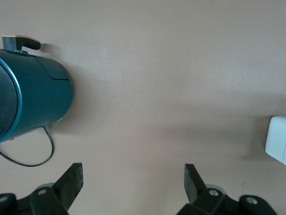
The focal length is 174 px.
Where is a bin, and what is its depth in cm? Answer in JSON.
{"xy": [278, 138], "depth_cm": 55.7}
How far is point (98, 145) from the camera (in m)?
0.626
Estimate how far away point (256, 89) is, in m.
0.595
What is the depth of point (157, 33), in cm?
57.2
